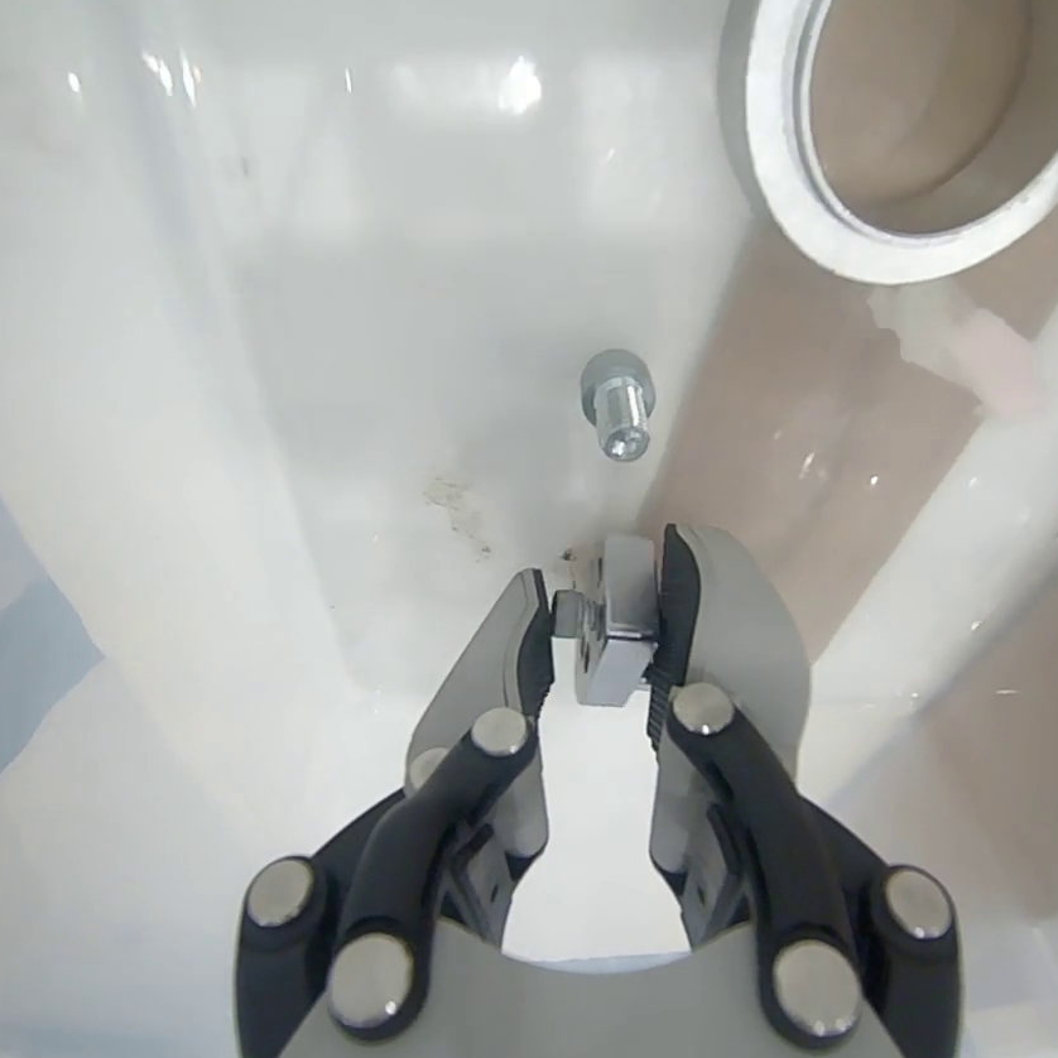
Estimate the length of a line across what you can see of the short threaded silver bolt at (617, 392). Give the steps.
Actual size ≈ 2.0 cm
Endpoints: (615, 348), (622, 462)
Size in the image = √((622 − 615)² + (462 − 348)²) = 114 px
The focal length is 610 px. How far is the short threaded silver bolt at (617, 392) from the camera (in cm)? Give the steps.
Depth = focal length × actual size / size in the image = 610 × 2.0 / 114 = 10.7 cm
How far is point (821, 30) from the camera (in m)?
0.074
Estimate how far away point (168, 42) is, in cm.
7.0
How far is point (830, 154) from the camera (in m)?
0.086
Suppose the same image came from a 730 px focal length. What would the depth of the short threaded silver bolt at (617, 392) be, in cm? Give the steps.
Depth = focal length × actual size / size in the image = 730 × 2.0 / 114 = 12.8 cm
